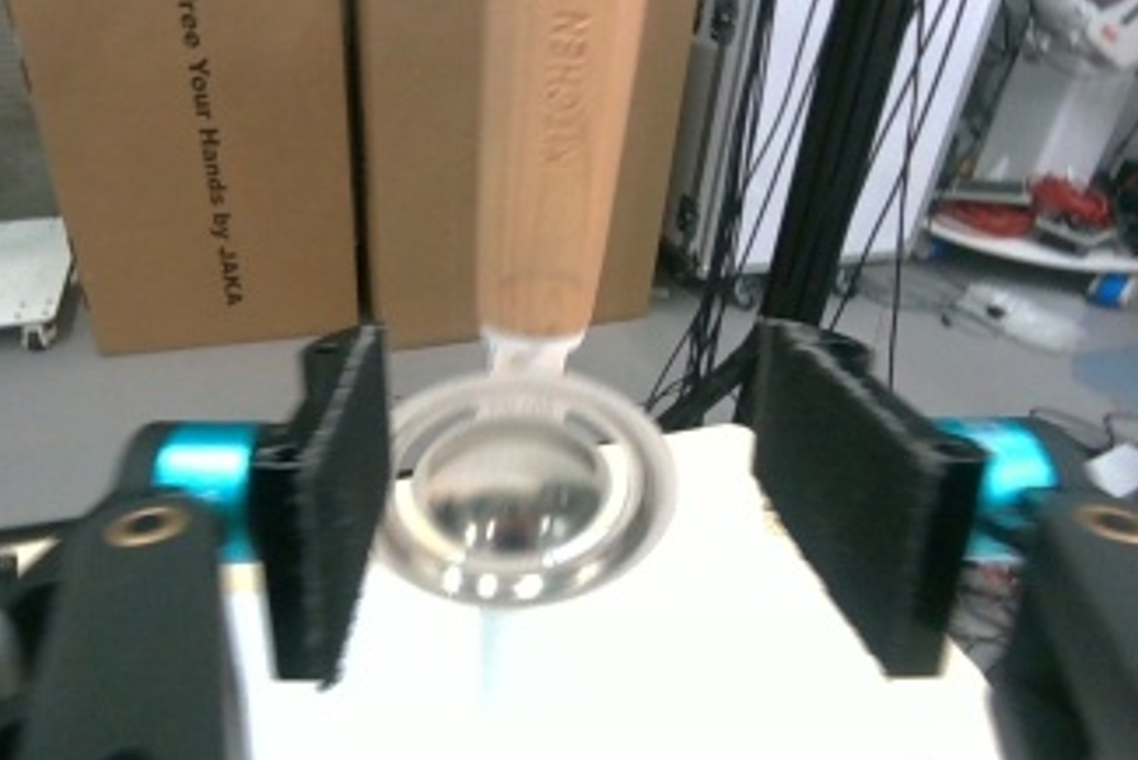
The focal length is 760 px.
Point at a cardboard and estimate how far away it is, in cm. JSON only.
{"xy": [180, 29], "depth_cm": 152.2}
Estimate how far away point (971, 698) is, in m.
0.41
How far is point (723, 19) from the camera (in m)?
1.85
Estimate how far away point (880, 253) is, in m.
2.21
